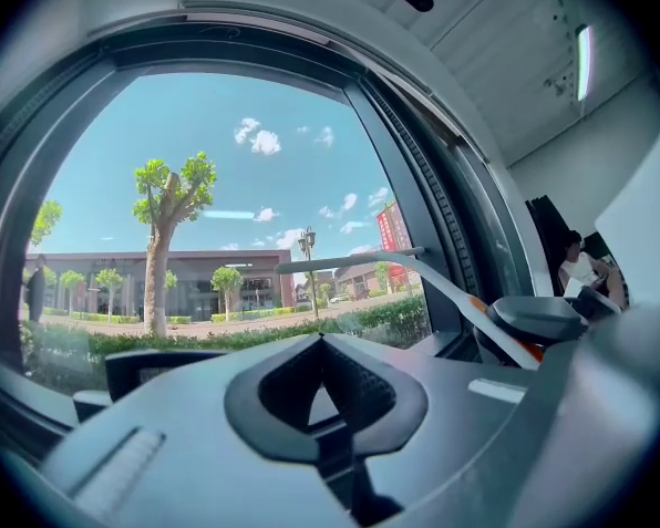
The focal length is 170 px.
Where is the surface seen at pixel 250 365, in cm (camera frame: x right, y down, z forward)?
(-3.5, 4.7, 6.5)

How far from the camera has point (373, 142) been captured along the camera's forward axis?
0.314 m

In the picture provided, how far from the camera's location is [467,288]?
20.7cm

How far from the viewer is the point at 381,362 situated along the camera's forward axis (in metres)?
0.070

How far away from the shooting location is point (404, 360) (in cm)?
7.0

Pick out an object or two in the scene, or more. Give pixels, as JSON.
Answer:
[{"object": "person", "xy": [575, 264]}, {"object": "squeegee", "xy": [374, 258]}]

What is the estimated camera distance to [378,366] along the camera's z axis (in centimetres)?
6.7

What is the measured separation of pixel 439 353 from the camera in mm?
180

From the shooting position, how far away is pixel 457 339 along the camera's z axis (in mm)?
200

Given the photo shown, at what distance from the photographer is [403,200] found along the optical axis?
27.4 cm
